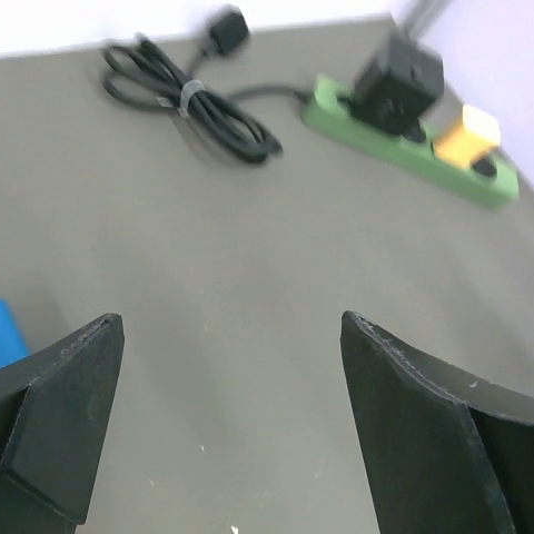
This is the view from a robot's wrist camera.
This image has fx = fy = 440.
Is the yellow plug at pixel (472, 136) at a distance of more than 0.22 meters from the gripper's fingertips, in a straight line? Answer yes or no. Yes
Which lateral direction decreases the gripper's distance from the black cube plug at pixel (401, 82)? Right
